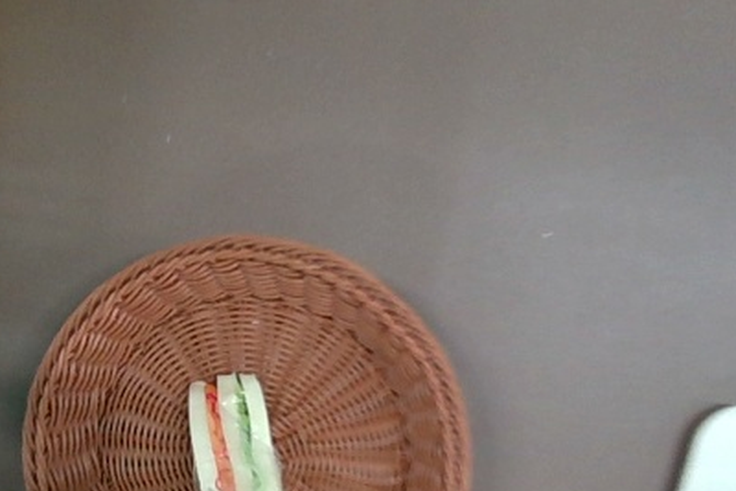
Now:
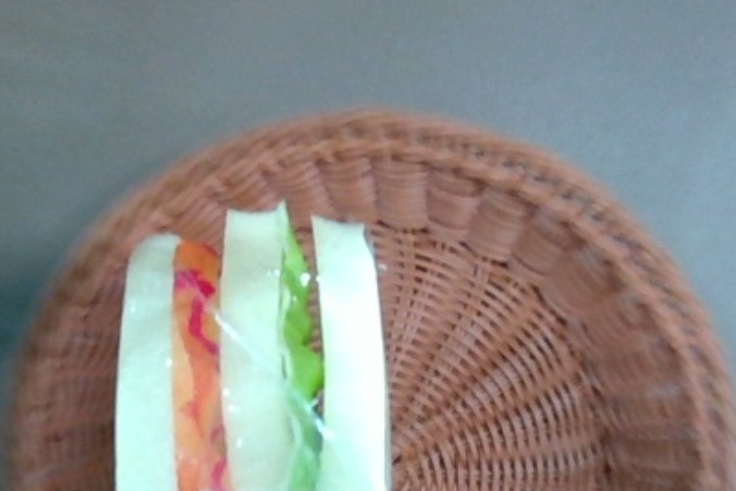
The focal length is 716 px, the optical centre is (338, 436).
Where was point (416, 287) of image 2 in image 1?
[276, 334]
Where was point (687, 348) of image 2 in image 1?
[427, 360]
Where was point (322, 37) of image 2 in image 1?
[212, 188]
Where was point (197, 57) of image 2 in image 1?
[137, 202]
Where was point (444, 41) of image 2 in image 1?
[284, 188]
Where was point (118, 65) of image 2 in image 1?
[89, 207]
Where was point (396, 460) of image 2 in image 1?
[273, 443]
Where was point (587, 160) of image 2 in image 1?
[376, 253]
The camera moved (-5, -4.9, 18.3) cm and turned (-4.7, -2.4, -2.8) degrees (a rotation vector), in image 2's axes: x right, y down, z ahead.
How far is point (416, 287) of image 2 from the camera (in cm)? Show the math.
In image 1: (276, 334)
Lens distortion: small
Corrected for the turn = (276, 334) rotated by (4.7, 2.4, 2.8) degrees = (312, 271)
Parallax in x = 312 - 416 = -104 px
Pixels from centre = 312 - 338 = -26 px
Depth = (focal length * move right - pixels from centre * move ahead) / parallax = (716 * (-5) - (-26) * 18.3) / (-104) = (-3580 - (-475.8)) / (-104) = -3104.2 / (-104) = 29.8 cm
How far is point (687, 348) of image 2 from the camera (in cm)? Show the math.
In image 1: (427, 360)
Lens distortion: small
Corrected for the turn = (427, 360) rotated by (4.7, 2.4, 2.8) degrees = (464, 305)
Parallax in x = 464 - 687 = -223 px
Pixels from centre = 464 - 338 = 126 px
Depth = (focal length * move right - pixels from centre * move ahead) / parallax = (716 * (-5) - 126 * 18.3) / (-223) = (-3580 - 2305.8) / (-223) = -5885.8 / (-223) = 26.4 cm
